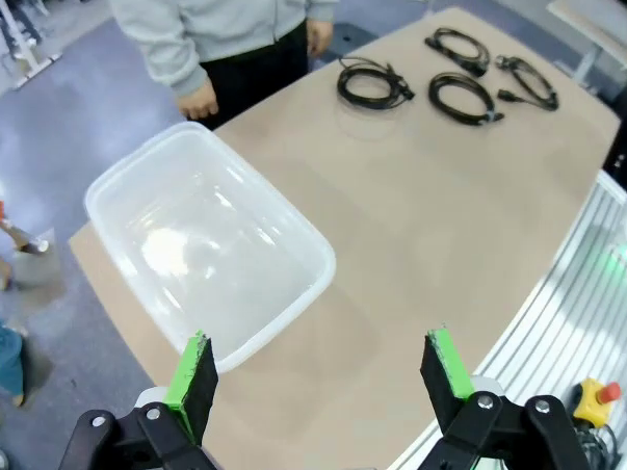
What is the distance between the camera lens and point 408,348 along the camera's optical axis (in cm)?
49.3

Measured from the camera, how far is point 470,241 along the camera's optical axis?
1.882 ft

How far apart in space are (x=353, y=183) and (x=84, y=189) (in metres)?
1.65

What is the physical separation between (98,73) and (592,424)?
3.00 metres

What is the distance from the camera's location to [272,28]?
766mm

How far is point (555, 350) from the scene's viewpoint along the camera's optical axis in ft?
2.06

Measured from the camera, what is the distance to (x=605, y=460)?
47.9 centimetres

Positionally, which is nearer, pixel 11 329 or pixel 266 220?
pixel 266 220

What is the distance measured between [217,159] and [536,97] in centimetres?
73.6

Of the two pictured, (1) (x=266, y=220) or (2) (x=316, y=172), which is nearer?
(1) (x=266, y=220)

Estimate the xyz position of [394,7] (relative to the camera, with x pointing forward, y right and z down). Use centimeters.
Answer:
(243.9, 59.9, -170.7)

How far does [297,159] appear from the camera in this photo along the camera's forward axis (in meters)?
0.64

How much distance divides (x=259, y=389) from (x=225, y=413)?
0.06m

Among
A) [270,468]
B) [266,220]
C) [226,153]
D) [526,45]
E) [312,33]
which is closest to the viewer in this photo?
[270,468]

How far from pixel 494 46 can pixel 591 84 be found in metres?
2.10

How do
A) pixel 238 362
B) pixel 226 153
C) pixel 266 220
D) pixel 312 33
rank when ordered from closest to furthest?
pixel 238 362 → pixel 226 153 → pixel 266 220 → pixel 312 33

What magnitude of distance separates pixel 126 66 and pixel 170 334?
246.1 centimetres

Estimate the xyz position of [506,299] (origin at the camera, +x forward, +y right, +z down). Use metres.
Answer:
(0.526, 0.298, 0.099)

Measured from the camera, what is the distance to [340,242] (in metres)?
0.57

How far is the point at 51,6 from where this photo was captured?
9.590ft

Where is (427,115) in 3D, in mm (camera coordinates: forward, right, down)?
(703, 226, -237)

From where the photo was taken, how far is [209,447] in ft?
1.40

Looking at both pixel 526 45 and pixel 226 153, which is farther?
pixel 526 45
